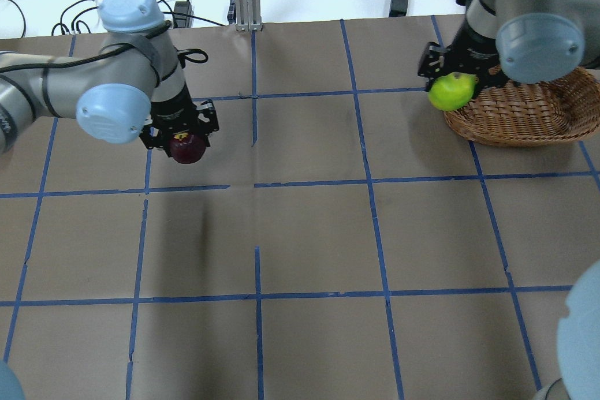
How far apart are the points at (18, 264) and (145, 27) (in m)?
0.604
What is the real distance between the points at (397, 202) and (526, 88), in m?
0.426
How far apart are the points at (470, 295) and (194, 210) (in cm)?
57.0
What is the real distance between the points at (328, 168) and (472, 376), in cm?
47.4
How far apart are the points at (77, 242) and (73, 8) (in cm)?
79.7
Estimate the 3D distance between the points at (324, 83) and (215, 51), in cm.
29.6
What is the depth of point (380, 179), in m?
0.871
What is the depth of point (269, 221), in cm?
84.1
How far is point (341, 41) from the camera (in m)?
1.036
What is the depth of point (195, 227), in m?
0.854
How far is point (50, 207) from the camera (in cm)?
89.3
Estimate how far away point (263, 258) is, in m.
0.813
